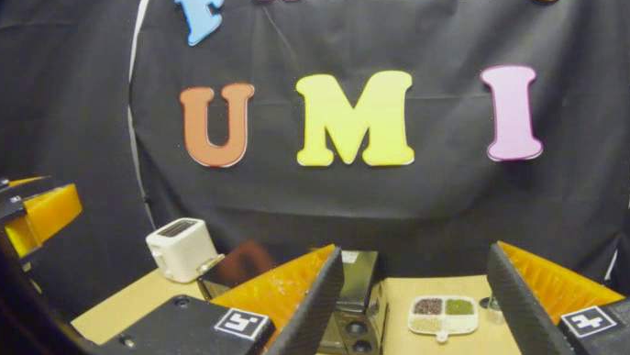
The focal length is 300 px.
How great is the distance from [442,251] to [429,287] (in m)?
0.175

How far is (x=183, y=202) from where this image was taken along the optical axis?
114.7cm

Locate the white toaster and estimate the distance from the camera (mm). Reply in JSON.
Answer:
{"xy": [182, 249], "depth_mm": 814}

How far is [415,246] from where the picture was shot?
2.830ft

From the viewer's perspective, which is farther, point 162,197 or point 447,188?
point 162,197

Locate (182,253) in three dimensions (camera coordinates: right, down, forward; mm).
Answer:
(-421, 270, 815)

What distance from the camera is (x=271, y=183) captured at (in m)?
0.972

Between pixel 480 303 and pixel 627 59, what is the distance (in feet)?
3.194

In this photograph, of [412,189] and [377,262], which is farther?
[412,189]

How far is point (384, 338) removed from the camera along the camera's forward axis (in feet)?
1.801

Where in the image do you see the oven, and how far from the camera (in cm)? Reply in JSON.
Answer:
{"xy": [355, 307], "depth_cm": 43.7}

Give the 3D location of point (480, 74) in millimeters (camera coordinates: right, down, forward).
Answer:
(453, -325, 685)

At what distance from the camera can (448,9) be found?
0.667m

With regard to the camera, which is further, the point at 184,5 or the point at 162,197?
the point at 162,197

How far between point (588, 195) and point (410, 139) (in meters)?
0.624

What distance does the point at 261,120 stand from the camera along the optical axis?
0.927m

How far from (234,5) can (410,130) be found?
79.1 cm

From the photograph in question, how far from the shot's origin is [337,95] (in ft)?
2.762

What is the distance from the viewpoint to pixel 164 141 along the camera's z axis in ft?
3.620
